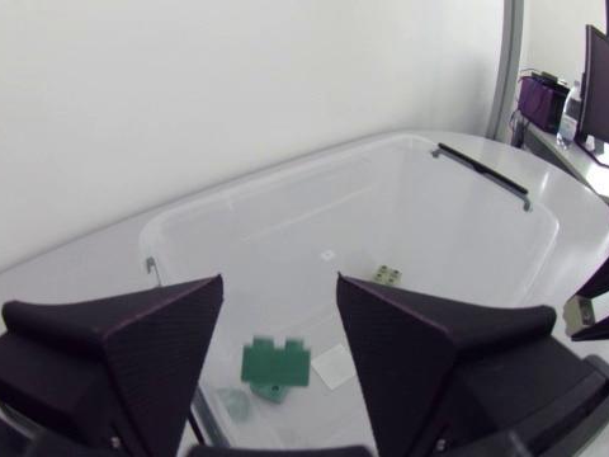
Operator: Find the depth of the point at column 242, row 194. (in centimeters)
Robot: 20.6 cm from the camera.
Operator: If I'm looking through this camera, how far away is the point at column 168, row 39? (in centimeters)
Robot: It's 34.1 cm away.
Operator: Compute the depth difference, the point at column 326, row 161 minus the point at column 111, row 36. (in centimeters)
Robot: Close to -4.2 cm.
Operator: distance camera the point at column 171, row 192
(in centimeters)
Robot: Approximately 49.7 cm.
